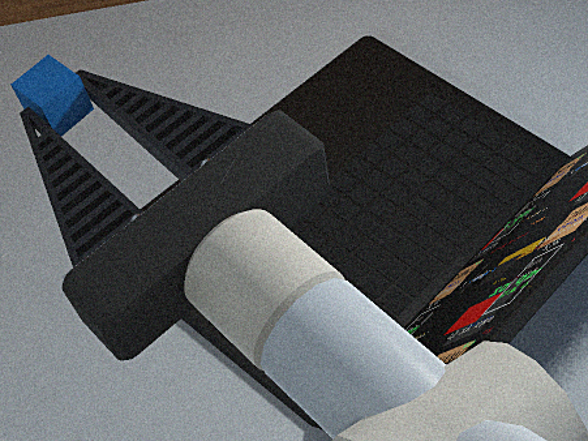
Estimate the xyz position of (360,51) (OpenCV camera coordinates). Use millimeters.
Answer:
(56, -142, 820)

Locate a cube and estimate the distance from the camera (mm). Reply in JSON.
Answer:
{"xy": [54, 94], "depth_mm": 400}

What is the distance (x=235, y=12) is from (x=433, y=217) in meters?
0.28

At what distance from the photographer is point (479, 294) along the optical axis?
56.0 centimetres

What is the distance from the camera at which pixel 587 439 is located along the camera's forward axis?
291mm

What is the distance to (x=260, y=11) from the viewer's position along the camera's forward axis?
34.00 inches

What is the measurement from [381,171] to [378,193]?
2.2 centimetres

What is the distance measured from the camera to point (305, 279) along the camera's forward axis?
0.32m

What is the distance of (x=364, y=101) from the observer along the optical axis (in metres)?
0.78

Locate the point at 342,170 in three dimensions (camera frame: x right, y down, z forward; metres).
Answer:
(0.037, -0.038, 0.738)

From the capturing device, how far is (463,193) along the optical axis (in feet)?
2.39

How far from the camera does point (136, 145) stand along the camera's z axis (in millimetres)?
760

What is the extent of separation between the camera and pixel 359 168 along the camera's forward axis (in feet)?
2.42

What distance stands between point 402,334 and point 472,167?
0.45 metres

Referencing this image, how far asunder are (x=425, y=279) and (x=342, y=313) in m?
0.37
